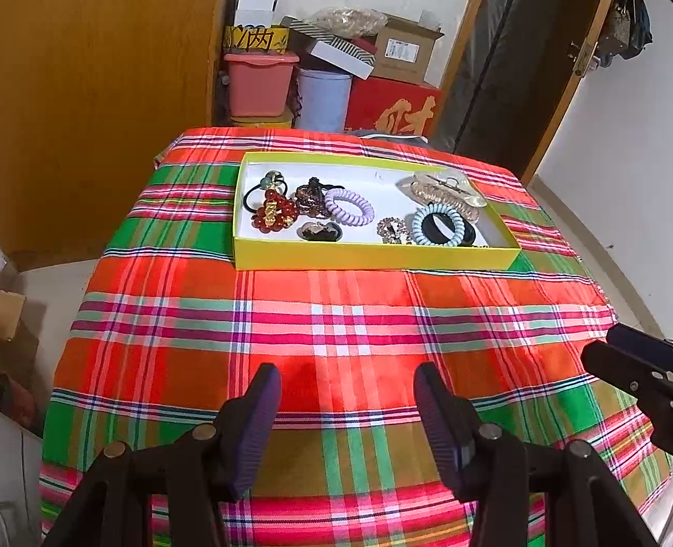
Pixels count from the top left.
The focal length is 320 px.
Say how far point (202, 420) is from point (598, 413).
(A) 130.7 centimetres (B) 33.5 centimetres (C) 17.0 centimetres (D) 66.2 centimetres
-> B
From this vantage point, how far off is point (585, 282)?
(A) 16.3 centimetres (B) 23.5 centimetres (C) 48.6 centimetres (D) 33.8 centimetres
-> D
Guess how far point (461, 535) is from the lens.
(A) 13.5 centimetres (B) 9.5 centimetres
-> A
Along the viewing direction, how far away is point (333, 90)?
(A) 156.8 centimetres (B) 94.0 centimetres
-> B
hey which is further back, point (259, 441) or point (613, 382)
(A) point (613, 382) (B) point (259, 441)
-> A
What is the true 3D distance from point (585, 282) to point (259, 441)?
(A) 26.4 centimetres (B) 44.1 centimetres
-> B
